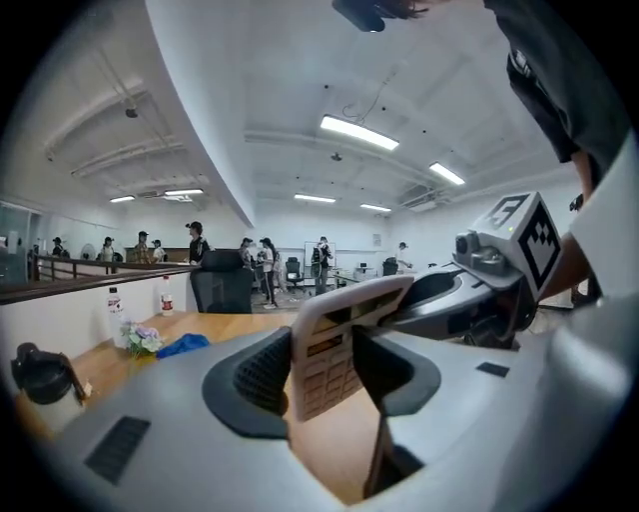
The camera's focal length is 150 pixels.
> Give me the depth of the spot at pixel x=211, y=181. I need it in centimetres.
Roughly 168.2cm.
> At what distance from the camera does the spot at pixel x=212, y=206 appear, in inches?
Roughly 167.8in.
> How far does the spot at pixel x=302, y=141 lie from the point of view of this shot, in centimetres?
Roughly 260.6cm.
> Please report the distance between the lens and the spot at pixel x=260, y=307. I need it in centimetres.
Roughly 308.0cm.
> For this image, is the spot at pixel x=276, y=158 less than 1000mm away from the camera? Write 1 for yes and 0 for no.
0
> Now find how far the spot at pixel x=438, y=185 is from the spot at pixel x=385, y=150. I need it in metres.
Roughly 2.293m.
